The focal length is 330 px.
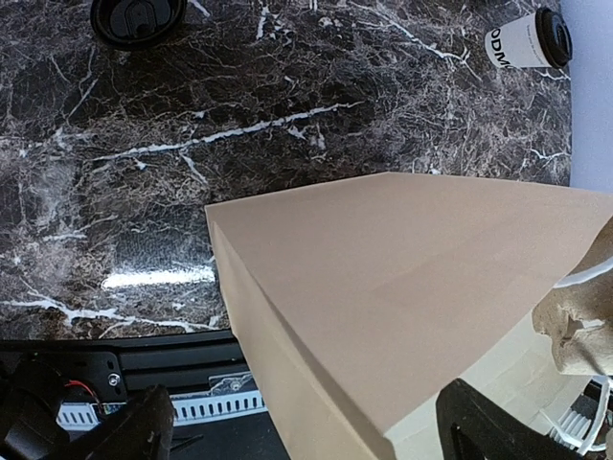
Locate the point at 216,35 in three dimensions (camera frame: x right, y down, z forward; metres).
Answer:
(-0.078, -0.187, 0.271)

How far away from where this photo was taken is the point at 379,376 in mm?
88

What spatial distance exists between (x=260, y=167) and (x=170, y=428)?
25.8cm

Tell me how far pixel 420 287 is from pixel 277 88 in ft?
0.82

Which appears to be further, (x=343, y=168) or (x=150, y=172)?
(x=343, y=168)

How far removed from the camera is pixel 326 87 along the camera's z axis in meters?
0.32

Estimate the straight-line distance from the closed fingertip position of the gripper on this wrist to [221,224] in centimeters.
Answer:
17.1

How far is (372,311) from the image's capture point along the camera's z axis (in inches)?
4.65

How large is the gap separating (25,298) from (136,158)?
0.19 meters

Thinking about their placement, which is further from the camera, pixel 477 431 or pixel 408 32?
pixel 408 32

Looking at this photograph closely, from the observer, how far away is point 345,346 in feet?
0.34

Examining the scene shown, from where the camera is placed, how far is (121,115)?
0.26m

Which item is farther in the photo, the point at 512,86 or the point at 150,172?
the point at 512,86

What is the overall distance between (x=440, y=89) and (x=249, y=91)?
247mm

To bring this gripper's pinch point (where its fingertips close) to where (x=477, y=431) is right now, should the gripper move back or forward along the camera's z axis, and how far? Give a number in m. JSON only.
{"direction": "back", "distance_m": 0.027}

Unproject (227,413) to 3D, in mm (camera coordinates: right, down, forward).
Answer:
(-87, 223, 355)

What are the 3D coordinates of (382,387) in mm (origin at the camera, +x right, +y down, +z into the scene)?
(24, 44, 83)

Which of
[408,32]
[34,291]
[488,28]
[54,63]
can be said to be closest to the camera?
[54,63]

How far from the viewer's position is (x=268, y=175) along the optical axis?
31.9 centimetres

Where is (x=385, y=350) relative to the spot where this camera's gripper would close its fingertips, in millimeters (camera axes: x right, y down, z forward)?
(25, -16, 6)

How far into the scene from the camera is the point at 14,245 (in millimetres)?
239

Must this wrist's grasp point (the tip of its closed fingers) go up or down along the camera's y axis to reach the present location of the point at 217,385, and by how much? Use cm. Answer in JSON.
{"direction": "down", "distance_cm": 12.2}

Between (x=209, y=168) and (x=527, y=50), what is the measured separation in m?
0.43

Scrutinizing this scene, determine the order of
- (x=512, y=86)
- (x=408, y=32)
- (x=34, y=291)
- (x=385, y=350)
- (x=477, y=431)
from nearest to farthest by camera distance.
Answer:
(x=477, y=431), (x=385, y=350), (x=34, y=291), (x=408, y=32), (x=512, y=86)

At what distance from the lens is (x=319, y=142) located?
0.33 metres

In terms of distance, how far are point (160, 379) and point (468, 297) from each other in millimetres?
329

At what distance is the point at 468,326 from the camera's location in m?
0.10
